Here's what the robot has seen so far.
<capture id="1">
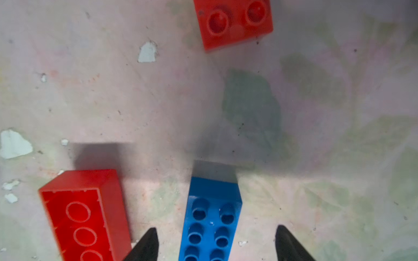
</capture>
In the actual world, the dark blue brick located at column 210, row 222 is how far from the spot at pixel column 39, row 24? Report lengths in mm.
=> ~137 millimetres.
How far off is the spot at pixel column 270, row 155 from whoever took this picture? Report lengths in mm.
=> ~118 millimetres.
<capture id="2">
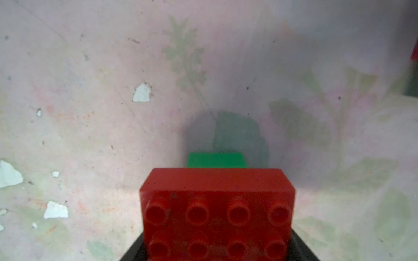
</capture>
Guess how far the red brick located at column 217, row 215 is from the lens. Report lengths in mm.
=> ~74 millimetres.
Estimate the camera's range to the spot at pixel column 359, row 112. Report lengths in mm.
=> ~108 millimetres.
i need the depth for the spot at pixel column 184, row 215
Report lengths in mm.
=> ~73 millimetres.
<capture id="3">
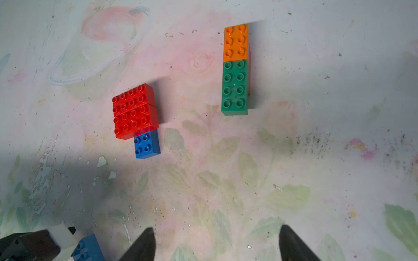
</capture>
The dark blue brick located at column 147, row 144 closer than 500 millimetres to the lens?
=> Yes.
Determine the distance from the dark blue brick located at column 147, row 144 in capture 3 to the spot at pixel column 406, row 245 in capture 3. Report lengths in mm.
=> ~323 millimetres.
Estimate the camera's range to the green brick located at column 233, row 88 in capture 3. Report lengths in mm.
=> ~231 millimetres.
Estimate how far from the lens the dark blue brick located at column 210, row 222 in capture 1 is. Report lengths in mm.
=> ~109 millimetres.
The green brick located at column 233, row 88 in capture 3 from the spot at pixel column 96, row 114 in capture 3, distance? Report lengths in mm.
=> ~282 millimetres.
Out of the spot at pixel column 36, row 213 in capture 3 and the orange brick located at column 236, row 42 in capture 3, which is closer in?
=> The orange brick located at column 236, row 42 in capture 3.
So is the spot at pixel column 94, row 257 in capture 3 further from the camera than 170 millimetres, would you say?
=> Yes.
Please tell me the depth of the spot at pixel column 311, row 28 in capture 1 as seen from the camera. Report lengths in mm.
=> ~97 millimetres.
